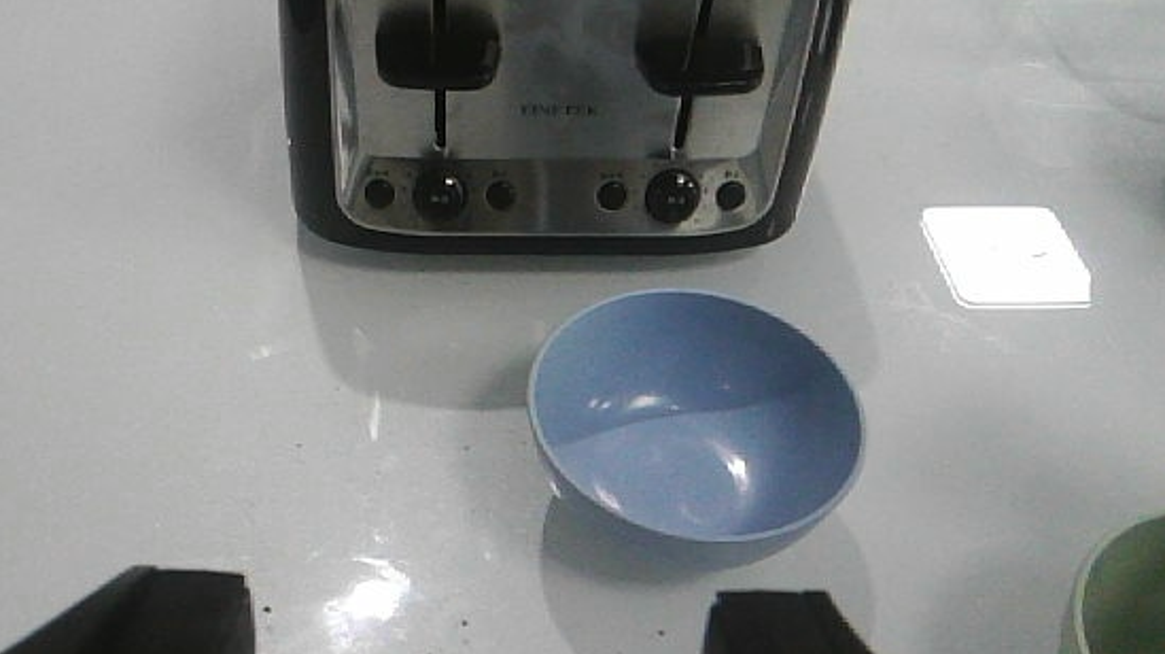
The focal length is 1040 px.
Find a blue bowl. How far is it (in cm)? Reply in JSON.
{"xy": [688, 415], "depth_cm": 47.5}
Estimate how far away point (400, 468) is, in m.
0.460
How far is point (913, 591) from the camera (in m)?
0.428
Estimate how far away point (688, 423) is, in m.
0.474
